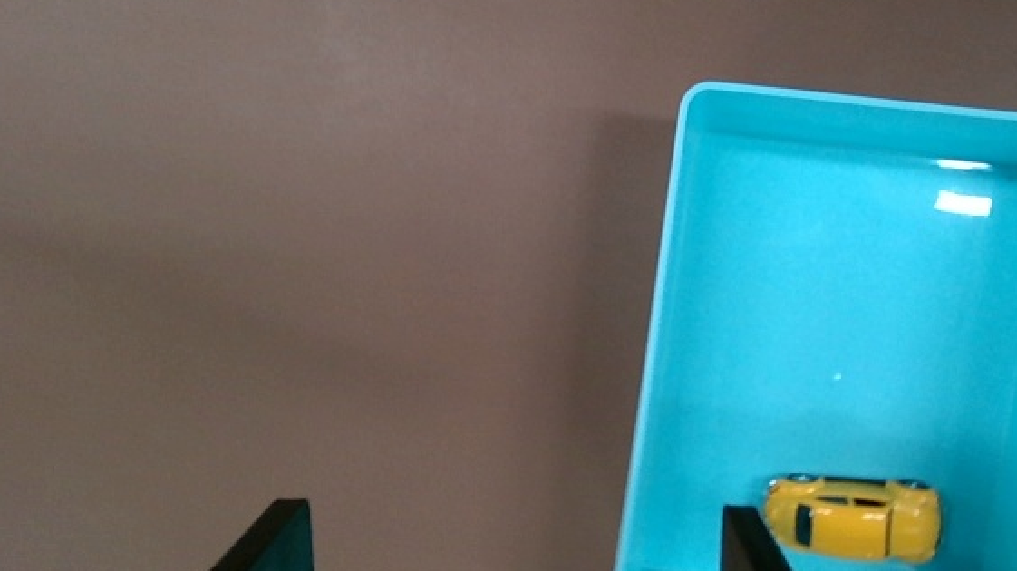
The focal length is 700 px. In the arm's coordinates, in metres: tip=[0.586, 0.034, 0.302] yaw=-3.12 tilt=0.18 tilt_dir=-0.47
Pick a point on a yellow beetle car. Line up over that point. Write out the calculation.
Yellow beetle car: pixel (847, 517)
Spot straight below the gripper: (622, 339)
Error right in the image ≈ 0.139 m
Error up in the image ≈ -0.106 m
Image right, in the arm's axes = (cos(yaw), sin(yaw)) = (cos(-3.12), sin(-3.12)) = (-1.000, -0.022)
Image up, in the arm's axes = (-sin(yaw), cos(yaw)) = (0.022, -1.000)
Move = error right · image right + error up · image up = 0.139 · (-1.000, -0.022) + (-0.106) · (0.022, -1.000) = (-0.141, 0.103) m
Target = tip + move = (0.586, 0.034) + (-0.141, 0.103) = (0.445, 0.137) m
Length of the move = √((-0.141)² + 0.103²) = 0.175 m
Lined up before moving (within 0.02 m)? 0.175 ≥ 0.02, so no
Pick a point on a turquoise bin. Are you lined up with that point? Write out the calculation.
Turquoise bin: pixel (900, 285)
Spot straight below the gripper: (622, 339)
Error right in the image ≈ 0.177 m
Error up in the image ≈ 0.035 m
Image right, in the arm's axes = (cos(yaw), sin(yaw)) = (cos(-3.12), sin(-3.12)) = (-1.000, -0.022)
Image up, in the arm's axes = (-sin(yaw), cos(yaw)) = (0.022, -1.000)
Move = error right · image right + error up · image up = 0.177 · (-1.000, -0.022) + 0.035 · (0.022, -1.000) = (-0.176, -0.039) m
Target = tip + move = (0.586, 0.034) + (-0.176, -0.039) = (0.410, -0.005) m
Length of the move = √((-0.176)² + (-0.039)²) = 0.180 m
Lined up (within 0.02 m)? 0.180 ≥ 0.02, so no
